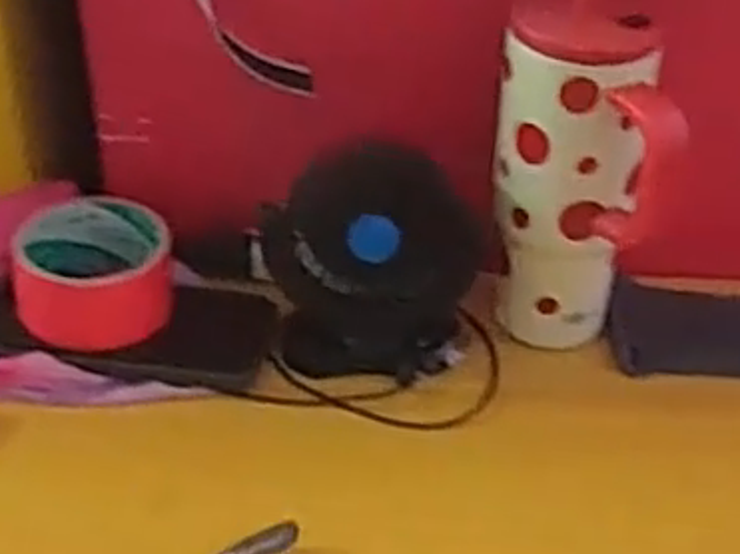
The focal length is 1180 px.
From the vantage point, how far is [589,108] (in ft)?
2.053

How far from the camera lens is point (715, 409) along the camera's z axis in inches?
27.25

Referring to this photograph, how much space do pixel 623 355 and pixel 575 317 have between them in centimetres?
3.8

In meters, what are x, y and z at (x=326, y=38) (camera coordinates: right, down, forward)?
(-0.027, -0.153, 0.763)

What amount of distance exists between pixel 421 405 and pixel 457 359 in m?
0.042

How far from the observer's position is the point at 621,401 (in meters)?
0.706

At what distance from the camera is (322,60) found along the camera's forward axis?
0.769 m

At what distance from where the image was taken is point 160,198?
0.795m

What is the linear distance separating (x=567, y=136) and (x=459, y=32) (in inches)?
5.62

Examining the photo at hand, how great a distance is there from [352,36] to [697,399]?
0.316 metres

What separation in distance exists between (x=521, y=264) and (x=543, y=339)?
0.054 m

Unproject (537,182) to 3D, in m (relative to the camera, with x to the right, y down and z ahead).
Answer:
(0.096, -0.054, 0.669)

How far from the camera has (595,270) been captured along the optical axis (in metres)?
0.725

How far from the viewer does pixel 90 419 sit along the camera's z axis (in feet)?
2.247

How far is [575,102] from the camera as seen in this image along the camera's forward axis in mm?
627

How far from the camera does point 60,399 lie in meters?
0.698

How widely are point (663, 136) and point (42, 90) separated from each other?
0.419 meters

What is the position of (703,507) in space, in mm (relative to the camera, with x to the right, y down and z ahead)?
(188, 130, 652)
